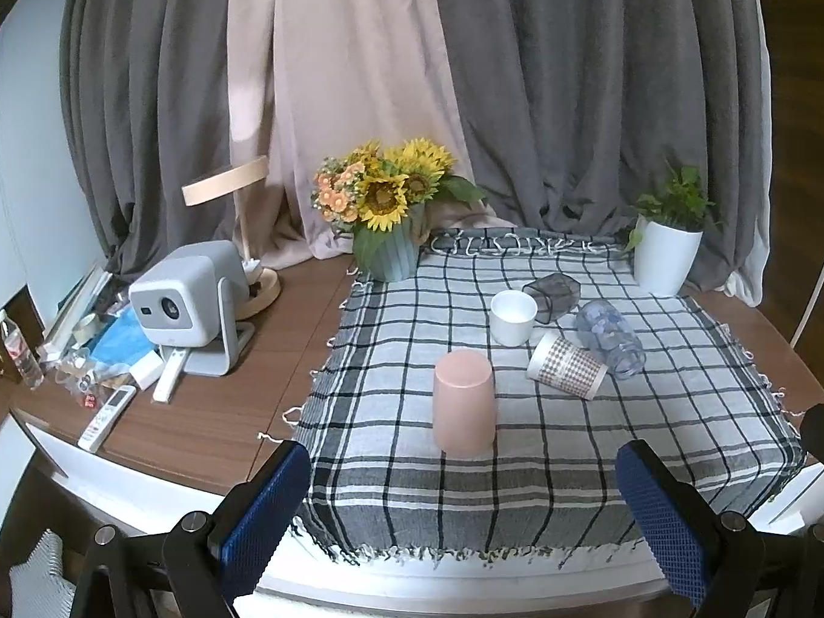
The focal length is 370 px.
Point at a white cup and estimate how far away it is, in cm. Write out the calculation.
Pixel: (512, 312)
Edge pixels: (506, 346), (517, 290)
Size in the image = sqrt((517 - 506)**2 + (346 - 290)**2) = 57 px
True size ~ 8.5 cm
Distance = focal length * true size / size in the image = 370 * 8.5 / 57 = 55.2 cm
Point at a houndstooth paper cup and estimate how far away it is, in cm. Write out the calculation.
Pixel: (559, 365)
Edge pixels: (534, 350), (600, 383)
Size in the image = sqrt((600 - 534)**2 + (383 - 350)**2) = 74 px
True size ~ 9.3 cm
Distance = focal length * true size / size in the image = 370 * 9.3 / 74 = 46.5 cm
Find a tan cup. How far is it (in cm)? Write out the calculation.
Pixel: (465, 408)
Edge pixels: (432, 403), (495, 403)
Size in the image = 495 - 432 = 63 px
True size ~ 6.3 cm
Distance = focal length * true size / size in the image = 370 * 6.3 / 63 = 37.0 cm
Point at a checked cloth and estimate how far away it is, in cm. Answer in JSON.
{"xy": [384, 491], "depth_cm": 36.3}
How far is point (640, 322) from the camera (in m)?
0.608
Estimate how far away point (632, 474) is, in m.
0.095
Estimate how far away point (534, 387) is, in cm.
48.8
